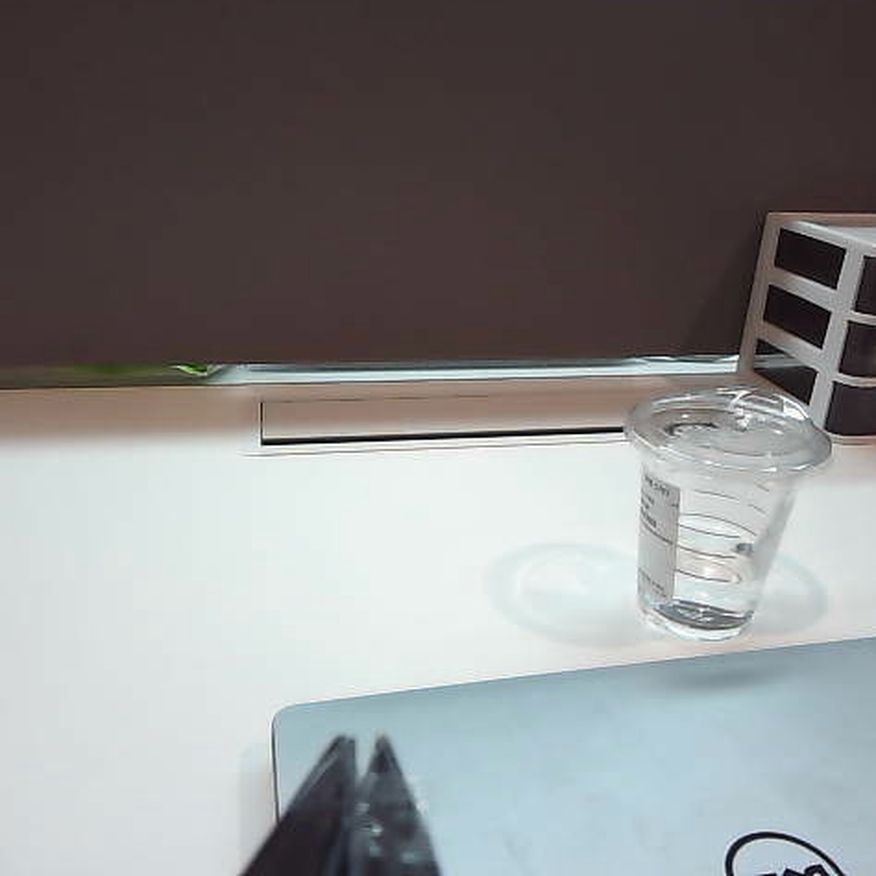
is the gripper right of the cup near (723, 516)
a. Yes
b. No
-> b
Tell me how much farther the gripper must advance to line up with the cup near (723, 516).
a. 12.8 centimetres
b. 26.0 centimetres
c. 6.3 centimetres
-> b
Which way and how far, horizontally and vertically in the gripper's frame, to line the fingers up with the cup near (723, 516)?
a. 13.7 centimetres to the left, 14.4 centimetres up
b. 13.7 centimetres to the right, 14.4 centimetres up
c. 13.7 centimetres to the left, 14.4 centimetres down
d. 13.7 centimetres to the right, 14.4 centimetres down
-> d
